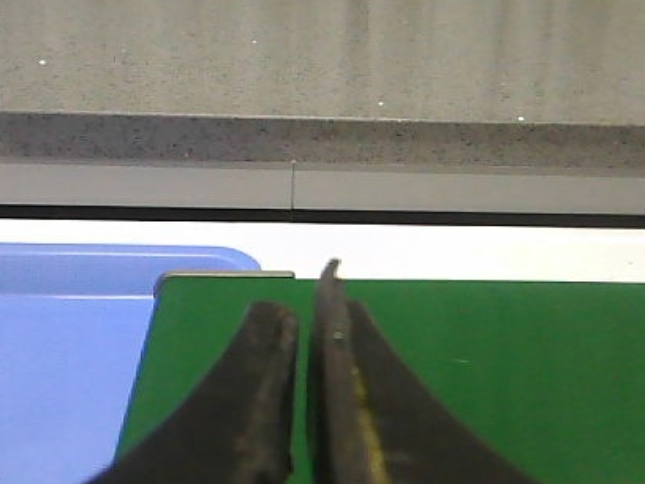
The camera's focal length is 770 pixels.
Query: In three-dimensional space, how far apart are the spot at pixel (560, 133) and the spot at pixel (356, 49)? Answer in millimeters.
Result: 235 mm
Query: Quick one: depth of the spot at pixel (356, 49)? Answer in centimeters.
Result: 74.6 cm
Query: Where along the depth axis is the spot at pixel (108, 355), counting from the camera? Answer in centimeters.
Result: 48.8 cm
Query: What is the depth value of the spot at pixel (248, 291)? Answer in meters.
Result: 0.436 m
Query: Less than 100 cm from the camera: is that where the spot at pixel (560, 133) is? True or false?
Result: true
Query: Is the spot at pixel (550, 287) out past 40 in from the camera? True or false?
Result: false
